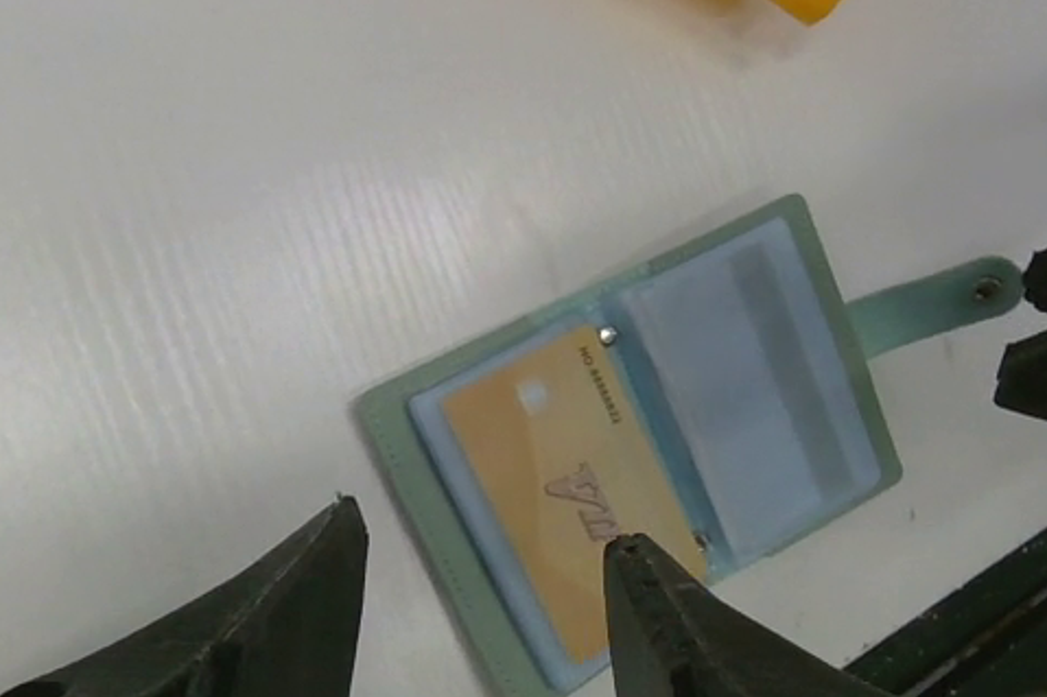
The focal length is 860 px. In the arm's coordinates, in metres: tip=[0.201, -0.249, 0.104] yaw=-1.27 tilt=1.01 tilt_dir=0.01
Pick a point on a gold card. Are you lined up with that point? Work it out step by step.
Gold card: pixel (554, 442)
Going straight down, the gripper lands at: (356, 540)
Gap right in the picture: about 0.054 m
Gap up in the picture: about 0.028 m
Picture right, in the arm's axes = (cos(yaw), sin(yaw)) = (cos(-1.27), sin(-1.27)) = (0.296, -0.955)
Picture up, in the arm's axes = (-sin(yaw), cos(yaw)) = (0.955, 0.296)
Move = gap right * picture right + gap up * picture up = 0.054 * (0.296, -0.955) + 0.028 * (0.955, 0.296) = (0.043, -0.043) m
Target = tip + move = (0.201, -0.249) + (0.043, -0.043) = (0.244, -0.292) m
Length of the move = sqrt(0.043^2 + (-0.043)^2) = 0.061 m
Lined up (within 0.02 m)? 0.061 >= 0.02, so no
